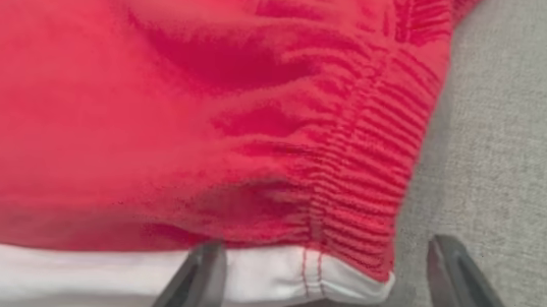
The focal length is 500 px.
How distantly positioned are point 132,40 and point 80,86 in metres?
0.028

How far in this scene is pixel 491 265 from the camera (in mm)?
121

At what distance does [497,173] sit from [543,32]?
0.246 feet

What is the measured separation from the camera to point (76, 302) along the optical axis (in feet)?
0.437

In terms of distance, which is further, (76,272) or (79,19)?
(79,19)

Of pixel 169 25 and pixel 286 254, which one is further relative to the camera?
pixel 169 25

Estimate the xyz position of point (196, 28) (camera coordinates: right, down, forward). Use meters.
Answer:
(-0.025, -0.041, 0.174)

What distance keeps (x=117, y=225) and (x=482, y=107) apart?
0.116m

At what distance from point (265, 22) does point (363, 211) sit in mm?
73

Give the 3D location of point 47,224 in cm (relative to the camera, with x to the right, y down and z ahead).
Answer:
(-5.9, 1.9, 13.6)

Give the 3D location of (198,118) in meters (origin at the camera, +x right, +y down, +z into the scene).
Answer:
(-0.023, -0.010, 0.158)

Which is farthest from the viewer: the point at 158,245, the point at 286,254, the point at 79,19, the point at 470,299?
the point at 79,19

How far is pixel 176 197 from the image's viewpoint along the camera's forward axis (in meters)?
0.116

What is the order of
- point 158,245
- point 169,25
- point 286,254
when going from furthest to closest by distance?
point 169,25 > point 158,245 > point 286,254

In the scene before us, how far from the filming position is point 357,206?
4.09 inches

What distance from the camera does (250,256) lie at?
11.3cm

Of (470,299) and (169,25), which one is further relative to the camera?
(169,25)

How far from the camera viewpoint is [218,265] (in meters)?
0.102

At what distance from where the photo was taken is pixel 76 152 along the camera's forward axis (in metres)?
0.156

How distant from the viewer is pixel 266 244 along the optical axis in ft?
0.366

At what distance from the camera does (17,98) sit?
0.636 feet

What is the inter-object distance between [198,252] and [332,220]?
2.9 cm

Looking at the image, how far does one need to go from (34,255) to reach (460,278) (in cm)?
11.2
